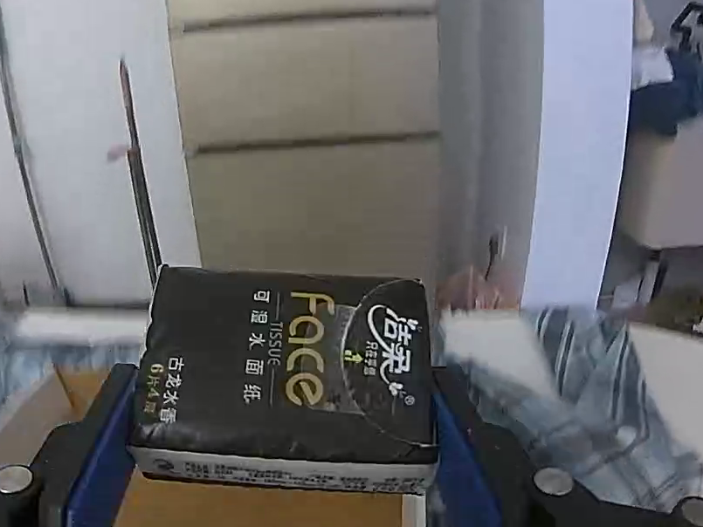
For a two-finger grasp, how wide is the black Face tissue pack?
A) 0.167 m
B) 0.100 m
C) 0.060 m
C
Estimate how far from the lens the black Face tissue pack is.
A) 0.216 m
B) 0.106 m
B
